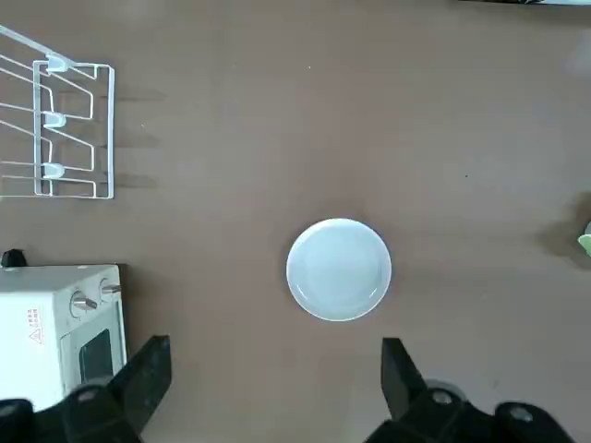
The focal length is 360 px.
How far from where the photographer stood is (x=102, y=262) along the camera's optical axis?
2.150 ft

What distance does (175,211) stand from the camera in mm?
646

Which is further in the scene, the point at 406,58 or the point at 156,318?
the point at 156,318

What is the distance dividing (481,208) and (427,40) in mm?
310

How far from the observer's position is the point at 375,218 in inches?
25.43

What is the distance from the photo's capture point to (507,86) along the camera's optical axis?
621 millimetres

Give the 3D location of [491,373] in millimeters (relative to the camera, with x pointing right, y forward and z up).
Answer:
(370, 676, -280)

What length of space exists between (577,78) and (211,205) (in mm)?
680

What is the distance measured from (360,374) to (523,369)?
310mm

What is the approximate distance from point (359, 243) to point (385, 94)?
264 mm

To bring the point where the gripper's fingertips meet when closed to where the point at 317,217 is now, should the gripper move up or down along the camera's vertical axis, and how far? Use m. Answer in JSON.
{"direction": "up", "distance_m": 0.067}

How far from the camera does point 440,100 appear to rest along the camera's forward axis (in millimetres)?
624

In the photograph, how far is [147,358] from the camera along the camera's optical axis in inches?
4.71

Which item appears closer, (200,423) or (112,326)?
(112,326)

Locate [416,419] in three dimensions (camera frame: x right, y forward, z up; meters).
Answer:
(0.029, 0.085, -0.046)

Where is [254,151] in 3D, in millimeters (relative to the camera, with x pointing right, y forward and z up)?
(-75, 634, 132)

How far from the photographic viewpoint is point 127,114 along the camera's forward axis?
62.8cm

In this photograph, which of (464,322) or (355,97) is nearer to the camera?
(355,97)

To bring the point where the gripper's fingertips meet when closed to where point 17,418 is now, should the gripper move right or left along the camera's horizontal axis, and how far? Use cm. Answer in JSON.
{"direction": "left", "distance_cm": 6.2}

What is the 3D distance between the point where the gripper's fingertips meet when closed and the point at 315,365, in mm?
562

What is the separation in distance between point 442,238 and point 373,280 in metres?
0.15

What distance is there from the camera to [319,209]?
0.64m

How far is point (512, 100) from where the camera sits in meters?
0.62

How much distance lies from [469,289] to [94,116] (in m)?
0.74

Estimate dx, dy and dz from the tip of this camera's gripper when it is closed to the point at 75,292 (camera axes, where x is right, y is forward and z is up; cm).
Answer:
(-30.2, 34.1, -4.1)
